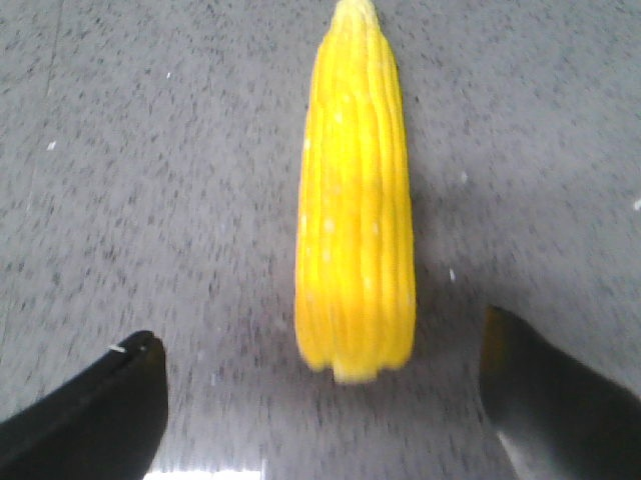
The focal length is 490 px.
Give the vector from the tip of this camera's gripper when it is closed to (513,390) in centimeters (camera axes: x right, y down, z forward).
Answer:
(3.7, 0.1, -1.4)

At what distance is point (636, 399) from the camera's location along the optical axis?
8.0cm

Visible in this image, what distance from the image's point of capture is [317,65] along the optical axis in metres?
0.239

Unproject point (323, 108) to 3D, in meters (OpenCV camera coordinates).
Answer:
(0.003, -0.054, 0.223)

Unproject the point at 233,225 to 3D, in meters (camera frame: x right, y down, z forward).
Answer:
(-0.041, -0.001, 0.244)

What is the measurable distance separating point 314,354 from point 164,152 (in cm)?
12.8

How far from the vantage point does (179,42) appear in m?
0.269

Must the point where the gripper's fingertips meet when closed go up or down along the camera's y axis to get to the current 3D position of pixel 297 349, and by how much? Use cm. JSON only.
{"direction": "down", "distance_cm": 2.5}

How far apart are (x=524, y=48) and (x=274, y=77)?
0.467 feet

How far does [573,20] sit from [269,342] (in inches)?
9.88

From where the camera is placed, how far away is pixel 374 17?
9.64 inches

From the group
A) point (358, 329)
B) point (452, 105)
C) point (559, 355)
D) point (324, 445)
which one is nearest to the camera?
point (559, 355)

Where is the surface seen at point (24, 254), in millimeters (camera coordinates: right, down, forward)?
(-138, 12, 234)

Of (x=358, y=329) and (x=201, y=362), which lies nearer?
(x=358, y=329)

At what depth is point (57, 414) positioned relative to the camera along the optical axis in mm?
79

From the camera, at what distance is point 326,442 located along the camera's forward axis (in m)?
0.220

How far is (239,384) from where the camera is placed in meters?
0.224

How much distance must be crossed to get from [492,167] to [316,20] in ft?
0.415

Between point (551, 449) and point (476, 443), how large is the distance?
15.0 centimetres

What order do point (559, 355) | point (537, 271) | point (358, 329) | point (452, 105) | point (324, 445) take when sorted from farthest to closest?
point (452, 105), point (537, 271), point (324, 445), point (358, 329), point (559, 355)

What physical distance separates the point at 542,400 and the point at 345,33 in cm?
19.2

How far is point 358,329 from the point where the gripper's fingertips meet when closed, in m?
0.077

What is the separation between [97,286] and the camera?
232mm

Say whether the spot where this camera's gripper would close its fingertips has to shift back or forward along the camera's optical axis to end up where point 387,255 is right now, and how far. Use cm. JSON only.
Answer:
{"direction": "forward", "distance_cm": 8.3}

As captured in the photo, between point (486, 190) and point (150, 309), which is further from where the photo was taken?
point (486, 190)

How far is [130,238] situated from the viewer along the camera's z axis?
0.784 feet

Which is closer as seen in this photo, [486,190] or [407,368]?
[407,368]
